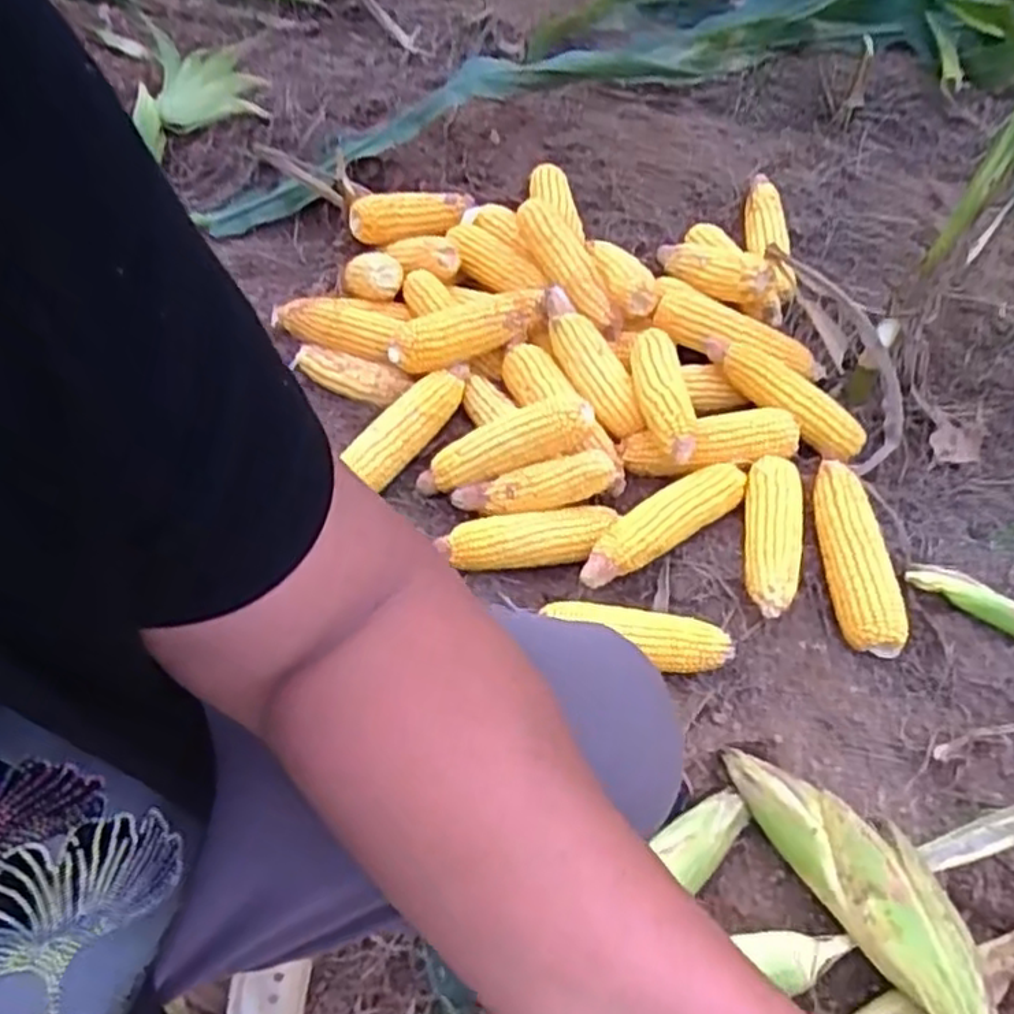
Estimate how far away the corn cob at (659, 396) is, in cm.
94.8
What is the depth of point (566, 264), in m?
1.037
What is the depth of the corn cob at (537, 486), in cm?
90.8
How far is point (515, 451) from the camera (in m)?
0.897
